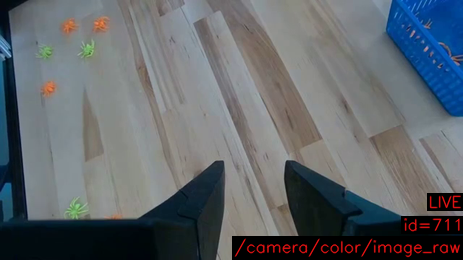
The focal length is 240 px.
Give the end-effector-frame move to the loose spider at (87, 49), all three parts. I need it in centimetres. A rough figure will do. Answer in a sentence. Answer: It needs 25 centimetres left, 5 centimetres up and 30 centimetres forward.
